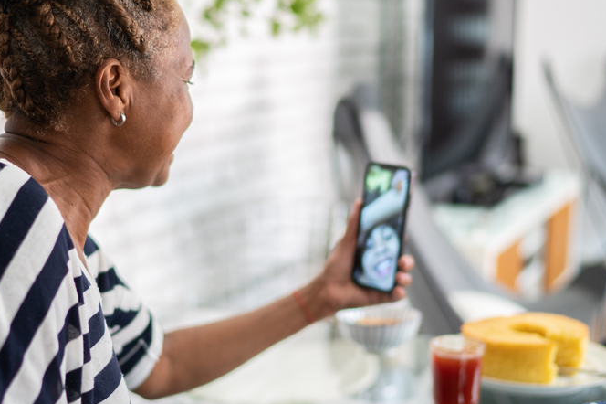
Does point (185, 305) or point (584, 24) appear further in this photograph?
point (584, 24)

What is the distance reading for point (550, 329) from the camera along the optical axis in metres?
1.41

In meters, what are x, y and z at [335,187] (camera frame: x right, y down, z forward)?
(0.12, -0.05, 3.51)

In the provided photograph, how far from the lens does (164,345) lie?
131cm

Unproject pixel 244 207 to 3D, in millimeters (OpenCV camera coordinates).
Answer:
(-190, 19, 2928)

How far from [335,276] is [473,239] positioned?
1.92 meters

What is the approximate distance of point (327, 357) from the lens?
1.66 m

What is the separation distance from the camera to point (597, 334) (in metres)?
2.62

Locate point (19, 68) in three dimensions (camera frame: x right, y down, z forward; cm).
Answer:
(-29, -14, 92)

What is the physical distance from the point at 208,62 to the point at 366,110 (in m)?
0.47

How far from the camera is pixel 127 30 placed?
3.06ft

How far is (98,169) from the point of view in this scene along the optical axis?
99cm

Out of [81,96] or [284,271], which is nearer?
[81,96]

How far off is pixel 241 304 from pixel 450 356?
64.6 inches

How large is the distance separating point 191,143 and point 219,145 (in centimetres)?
17

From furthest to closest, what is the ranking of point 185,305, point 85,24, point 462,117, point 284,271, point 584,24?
point 584,24 > point 462,117 > point 284,271 > point 185,305 > point 85,24

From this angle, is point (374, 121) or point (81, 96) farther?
point (374, 121)

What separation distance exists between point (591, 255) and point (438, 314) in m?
3.31

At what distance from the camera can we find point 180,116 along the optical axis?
1.03 metres

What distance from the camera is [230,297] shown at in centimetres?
285

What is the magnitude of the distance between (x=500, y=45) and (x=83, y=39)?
144 inches

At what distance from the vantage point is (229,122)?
2.78m

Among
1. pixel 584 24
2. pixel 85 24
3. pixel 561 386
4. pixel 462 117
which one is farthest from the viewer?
pixel 584 24
